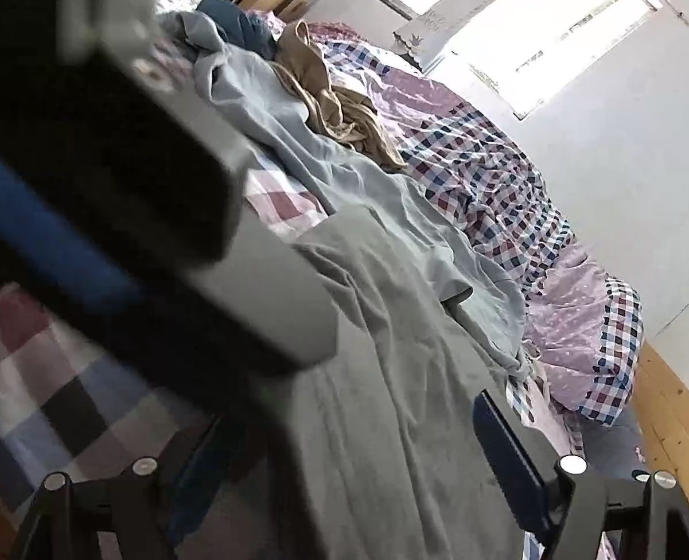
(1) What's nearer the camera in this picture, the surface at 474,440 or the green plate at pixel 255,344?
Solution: This photo doesn't show any green plate.
